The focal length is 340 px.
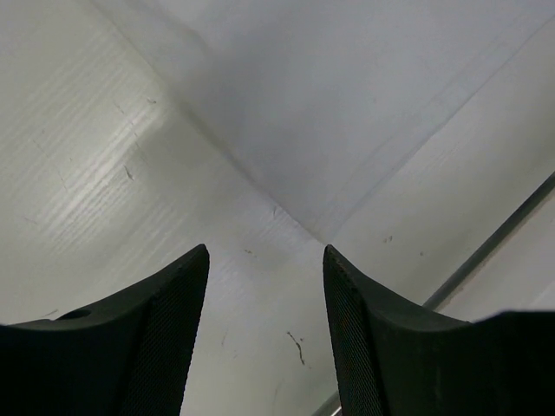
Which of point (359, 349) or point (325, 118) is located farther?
point (325, 118)

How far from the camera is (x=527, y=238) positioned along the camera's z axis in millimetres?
329

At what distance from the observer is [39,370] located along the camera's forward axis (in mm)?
50

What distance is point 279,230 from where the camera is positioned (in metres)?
0.266

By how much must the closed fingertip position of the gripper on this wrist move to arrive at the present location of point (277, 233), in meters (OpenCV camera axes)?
(0.006, 0.001, 0.117)

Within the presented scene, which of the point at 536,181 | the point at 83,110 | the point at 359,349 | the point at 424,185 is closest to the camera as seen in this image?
the point at 359,349

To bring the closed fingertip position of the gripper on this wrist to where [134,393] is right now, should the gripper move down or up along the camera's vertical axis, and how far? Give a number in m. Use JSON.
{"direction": "down", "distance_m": 0.024}

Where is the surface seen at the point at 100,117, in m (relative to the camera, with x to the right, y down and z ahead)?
(-0.113, -0.060, 0.214)

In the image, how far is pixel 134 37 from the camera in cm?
20.7

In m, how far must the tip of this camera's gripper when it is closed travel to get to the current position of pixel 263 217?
0.111

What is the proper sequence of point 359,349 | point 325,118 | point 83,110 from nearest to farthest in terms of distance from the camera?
point 359,349, point 83,110, point 325,118

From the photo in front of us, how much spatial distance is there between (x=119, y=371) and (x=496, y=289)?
372 mm

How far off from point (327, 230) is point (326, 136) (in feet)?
0.244

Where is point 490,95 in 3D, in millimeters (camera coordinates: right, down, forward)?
(176, -96, 279)

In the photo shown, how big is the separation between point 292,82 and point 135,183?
12.8 centimetres

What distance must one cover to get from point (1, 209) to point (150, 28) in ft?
0.488

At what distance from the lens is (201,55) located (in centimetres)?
21.8

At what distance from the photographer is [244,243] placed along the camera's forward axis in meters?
0.261

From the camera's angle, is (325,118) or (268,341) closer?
(325,118)

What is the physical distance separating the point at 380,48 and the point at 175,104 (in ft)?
0.496

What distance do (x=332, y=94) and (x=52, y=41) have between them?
0.179 meters

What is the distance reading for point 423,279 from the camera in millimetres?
315

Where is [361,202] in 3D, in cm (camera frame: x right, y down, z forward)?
(6.8, -0.7, 27.6)

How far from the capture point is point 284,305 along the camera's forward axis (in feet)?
0.937

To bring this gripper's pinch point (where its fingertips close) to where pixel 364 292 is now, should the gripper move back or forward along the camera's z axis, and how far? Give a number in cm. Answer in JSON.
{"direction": "back", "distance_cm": 5.8}

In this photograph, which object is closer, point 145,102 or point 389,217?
point 145,102

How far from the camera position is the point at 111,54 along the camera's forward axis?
0.206 metres
